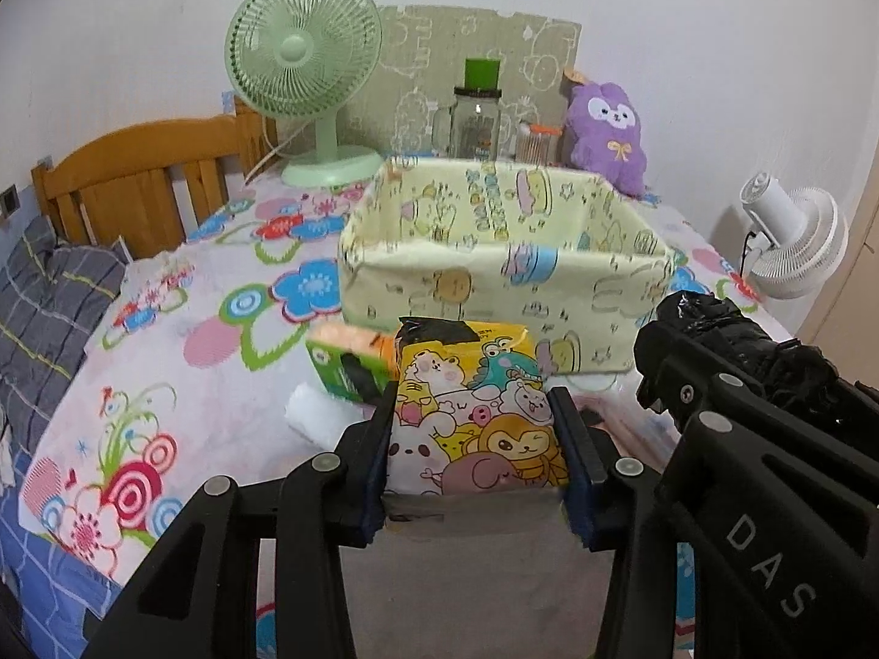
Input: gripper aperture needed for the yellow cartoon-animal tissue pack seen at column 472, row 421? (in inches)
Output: Measured across, the yellow cartoon-animal tissue pack seen at column 472, row 421 comes to 1.7 in.
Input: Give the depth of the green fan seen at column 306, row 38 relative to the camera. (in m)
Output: The z-distance from the camera to the green fan seen at column 306, row 38 is 0.340 m.
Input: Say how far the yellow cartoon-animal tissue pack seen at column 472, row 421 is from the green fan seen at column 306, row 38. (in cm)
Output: Going straight from the yellow cartoon-animal tissue pack seen at column 472, row 421 to the green fan seen at column 306, row 38 covers 46.7 cm.
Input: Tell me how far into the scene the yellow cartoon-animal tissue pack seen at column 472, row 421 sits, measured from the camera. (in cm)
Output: Looking through the camera, the yellow cartoon-animal tissue pack seen at column 472, row 421 is about 9.7 cm away.
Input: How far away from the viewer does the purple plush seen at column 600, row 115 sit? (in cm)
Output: In camera coordinates, the purple plush seen at column 600, row 115 has a depth of 54.8 cm.
